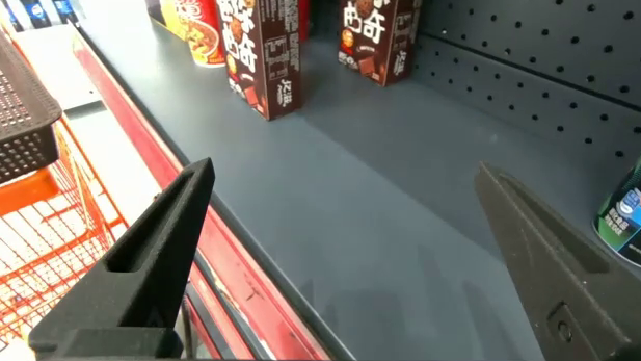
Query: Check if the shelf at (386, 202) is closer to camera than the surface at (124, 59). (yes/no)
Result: yes
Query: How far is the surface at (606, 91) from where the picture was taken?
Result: ~31.9 centimetres
